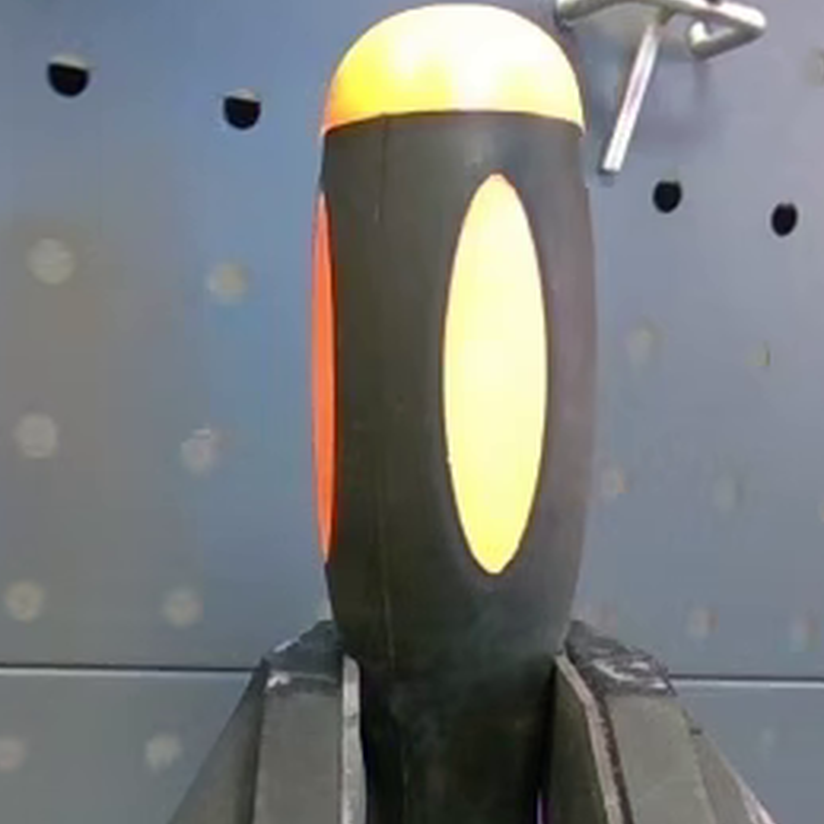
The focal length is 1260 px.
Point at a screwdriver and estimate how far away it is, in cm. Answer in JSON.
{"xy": [450, 221], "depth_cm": 10.0}
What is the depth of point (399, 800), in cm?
11.6
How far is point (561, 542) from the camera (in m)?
0.11
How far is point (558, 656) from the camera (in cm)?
11.5
